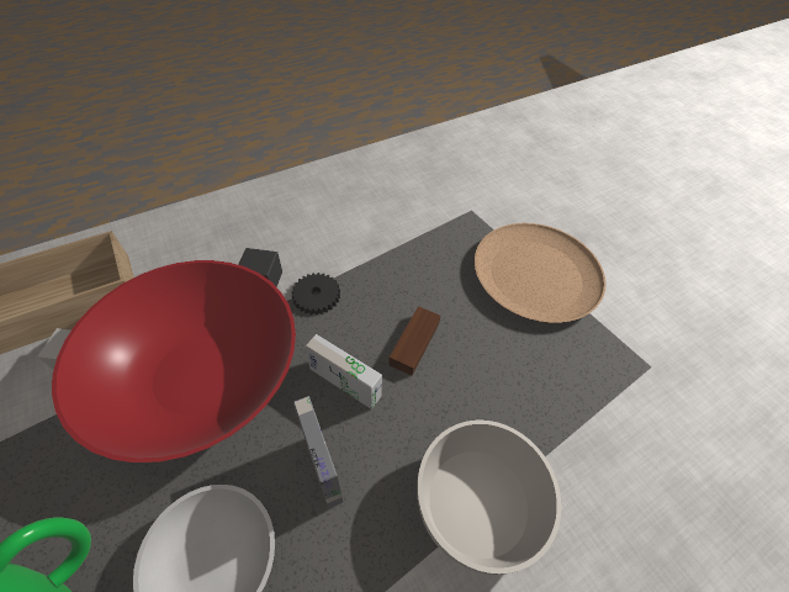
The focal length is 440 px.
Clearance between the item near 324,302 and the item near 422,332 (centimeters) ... 7
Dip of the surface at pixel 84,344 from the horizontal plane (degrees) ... 63
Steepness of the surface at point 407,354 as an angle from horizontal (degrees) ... 0
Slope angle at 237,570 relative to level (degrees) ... 1
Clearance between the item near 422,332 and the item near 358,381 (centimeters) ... 3
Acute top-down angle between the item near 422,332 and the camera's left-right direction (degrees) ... 64
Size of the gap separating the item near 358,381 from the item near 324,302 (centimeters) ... 5
